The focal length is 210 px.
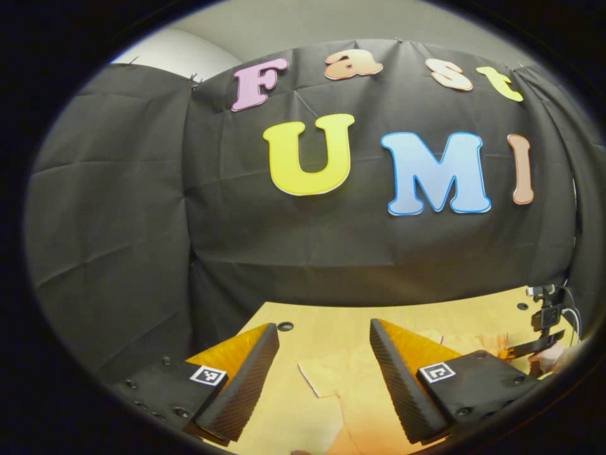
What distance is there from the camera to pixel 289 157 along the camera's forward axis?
80.3cm

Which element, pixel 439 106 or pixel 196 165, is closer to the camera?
pixel 439 106

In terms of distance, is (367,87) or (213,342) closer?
(367,87)

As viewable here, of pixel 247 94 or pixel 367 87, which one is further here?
pixel 247 94

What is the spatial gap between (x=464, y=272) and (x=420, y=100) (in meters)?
0.82

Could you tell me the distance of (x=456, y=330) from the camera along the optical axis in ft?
1.38

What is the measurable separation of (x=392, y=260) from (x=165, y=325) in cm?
105.5

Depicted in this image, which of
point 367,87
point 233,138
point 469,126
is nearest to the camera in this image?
point 469,126

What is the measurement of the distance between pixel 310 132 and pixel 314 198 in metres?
0.34

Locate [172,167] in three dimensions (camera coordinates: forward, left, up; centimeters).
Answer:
(96.1, 78.0, 39.5)

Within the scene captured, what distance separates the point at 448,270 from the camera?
1.907 ft

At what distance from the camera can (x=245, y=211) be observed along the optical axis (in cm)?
86.5

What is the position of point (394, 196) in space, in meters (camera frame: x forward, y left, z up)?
(0.653, -0.322, 0.125)

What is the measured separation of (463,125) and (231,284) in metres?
1.30

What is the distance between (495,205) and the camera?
0.49m

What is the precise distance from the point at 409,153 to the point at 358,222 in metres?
0.35

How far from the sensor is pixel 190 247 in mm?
989

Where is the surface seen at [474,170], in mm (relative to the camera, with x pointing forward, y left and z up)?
(515, -620, 244)

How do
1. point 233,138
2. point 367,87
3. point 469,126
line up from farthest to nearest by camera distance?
point 233,138
point 367,87
point 469,126

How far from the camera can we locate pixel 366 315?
2.114 feet

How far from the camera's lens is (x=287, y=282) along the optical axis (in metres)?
0.79

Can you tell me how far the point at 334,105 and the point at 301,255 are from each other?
0.76 meters

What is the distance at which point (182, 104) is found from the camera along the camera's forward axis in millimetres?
1004
